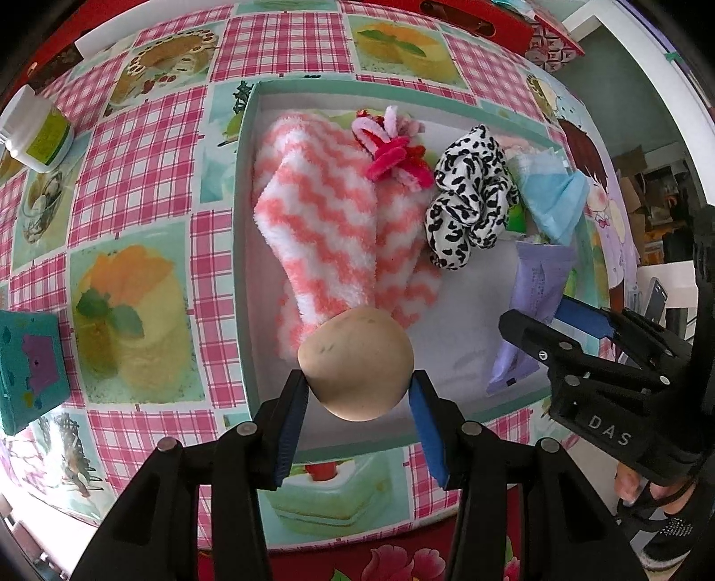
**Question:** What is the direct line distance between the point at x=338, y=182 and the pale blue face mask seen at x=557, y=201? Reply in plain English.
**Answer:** The Euclidean distance from the point at x=338, y=182 to the pale blue face mask seen at x=557, y=201 measures 16.1 cm.

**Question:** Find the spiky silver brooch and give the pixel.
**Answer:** I can't tell, because I don't see any spiky silver brooch.

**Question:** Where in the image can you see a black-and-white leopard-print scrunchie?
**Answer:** x=469, y=201

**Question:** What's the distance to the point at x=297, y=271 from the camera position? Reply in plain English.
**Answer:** The z-distance from the camera to the point at x=297, y=271 is 11.0 cm.

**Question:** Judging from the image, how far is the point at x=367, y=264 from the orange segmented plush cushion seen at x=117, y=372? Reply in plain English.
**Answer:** I'd need a view that shows the orange segmented plush cushion, and this one doesn't.

